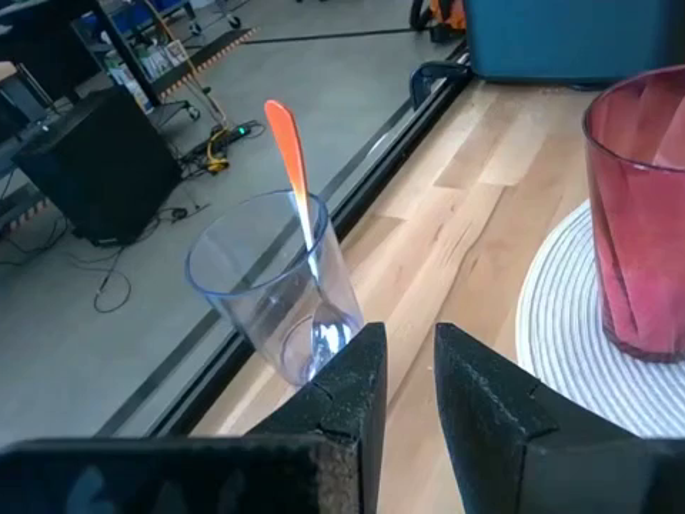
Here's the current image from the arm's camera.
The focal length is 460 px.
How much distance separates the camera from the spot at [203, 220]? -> 2.30 metres
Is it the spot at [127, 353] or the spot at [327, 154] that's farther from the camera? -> the spot at [327, 154]
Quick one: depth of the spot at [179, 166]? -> 2.66 metres
